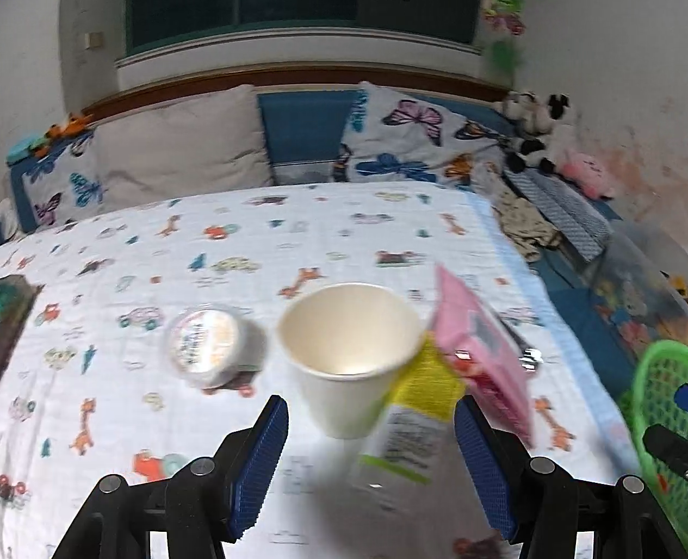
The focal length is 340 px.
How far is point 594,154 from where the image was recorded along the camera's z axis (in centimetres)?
93.2

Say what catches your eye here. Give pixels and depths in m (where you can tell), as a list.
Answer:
- small round tub (208, 340): 0.232 m
- pink packet (480, 357): 0.168 m
- yellow-and-white wrapper (416, 417): 0.160 m
- basket (667, 384)
- clear toy bin (664, 299)
- white paper cup (350, 351): 0.205 m

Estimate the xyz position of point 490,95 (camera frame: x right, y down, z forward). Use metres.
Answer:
(0.681, -0.920, 1.342)

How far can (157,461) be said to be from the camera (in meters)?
0.18

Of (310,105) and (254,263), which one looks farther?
(310,105)

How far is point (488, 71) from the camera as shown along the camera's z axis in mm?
1519

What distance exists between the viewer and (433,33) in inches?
60.24

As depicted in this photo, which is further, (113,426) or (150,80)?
(150,80)

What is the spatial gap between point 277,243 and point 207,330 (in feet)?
0.52

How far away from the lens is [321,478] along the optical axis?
0.18 meters

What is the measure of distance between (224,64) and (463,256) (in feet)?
5.70

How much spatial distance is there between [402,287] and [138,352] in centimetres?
25.4

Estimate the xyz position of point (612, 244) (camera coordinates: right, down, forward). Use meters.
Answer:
(0.680, -0.112, 0.655)

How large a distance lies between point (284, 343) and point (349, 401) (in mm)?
44

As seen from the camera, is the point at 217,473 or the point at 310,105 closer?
the point at 217,473

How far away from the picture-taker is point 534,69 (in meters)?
1.14

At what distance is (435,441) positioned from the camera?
15.0 cm

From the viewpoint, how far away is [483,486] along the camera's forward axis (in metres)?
0.07
